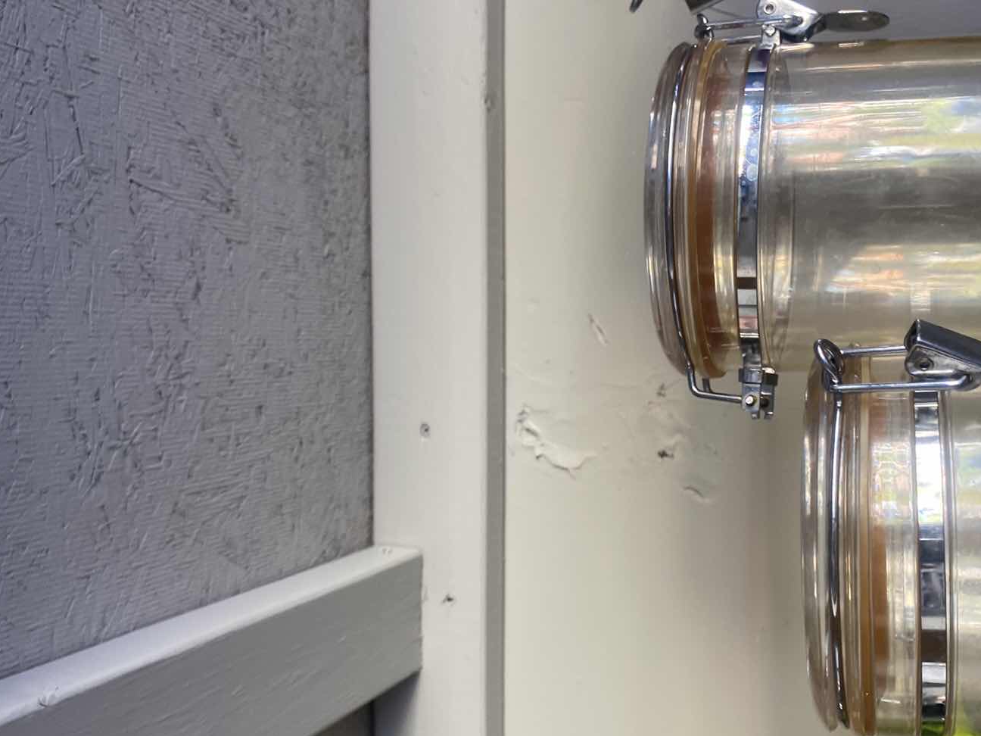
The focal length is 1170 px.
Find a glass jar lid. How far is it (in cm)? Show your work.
Pixel: (664, 200)
Edge pixels: (675, 369), (681, 42)
Span in the image = sqrt((681 - 675)**2 + (369 - 42)**2) = 327 px
Real span ~ 10.1 cm
Distance = focal length * real span / span in the image = 1170 * 10.1 / 327 = 36.1 cm
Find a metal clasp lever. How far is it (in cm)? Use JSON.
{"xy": [960, 361], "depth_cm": 31.2}
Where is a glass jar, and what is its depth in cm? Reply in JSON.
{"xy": [942, 192], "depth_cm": 34.1}
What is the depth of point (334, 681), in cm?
43.1
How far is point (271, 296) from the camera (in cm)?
42.6
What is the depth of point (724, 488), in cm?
47.3
